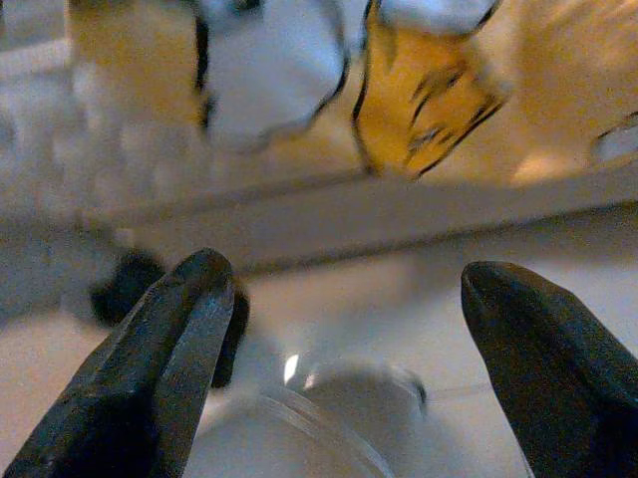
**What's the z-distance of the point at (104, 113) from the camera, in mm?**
That's 361 mm.

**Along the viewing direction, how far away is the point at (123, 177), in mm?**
Estimated at 444 mm.

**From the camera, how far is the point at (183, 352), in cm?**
Maybe 7.0 cm.

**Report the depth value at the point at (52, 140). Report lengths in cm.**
It's 38.4 cm away.

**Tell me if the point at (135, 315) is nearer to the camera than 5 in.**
yes

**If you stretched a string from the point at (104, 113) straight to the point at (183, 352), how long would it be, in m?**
Just about 0.360 m.

